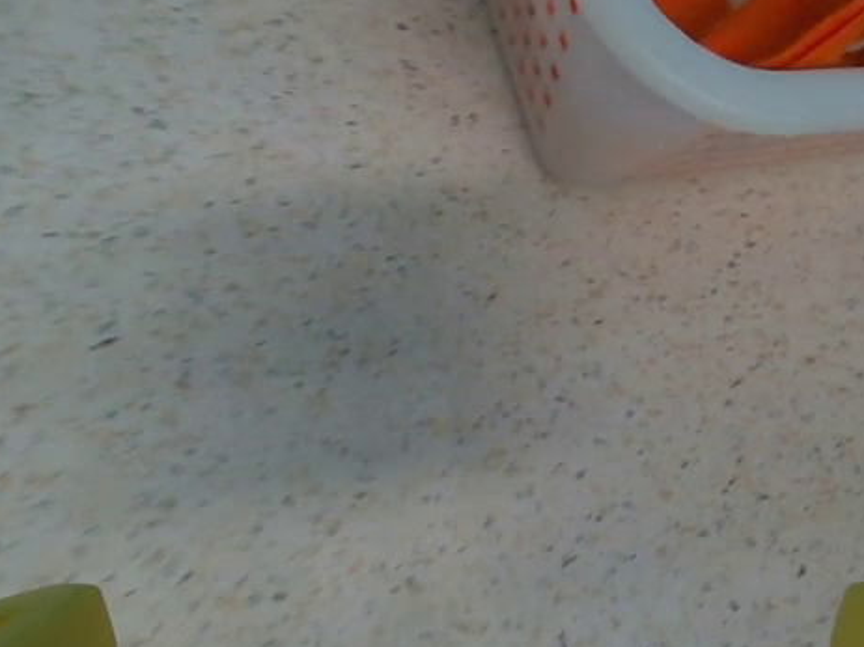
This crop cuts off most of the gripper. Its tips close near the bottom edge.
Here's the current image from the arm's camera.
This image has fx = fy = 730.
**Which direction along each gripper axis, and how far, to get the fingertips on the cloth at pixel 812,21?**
0.078 m to the right, then 0.067 m up, then 0.111 m forward

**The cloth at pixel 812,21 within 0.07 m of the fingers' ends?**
no

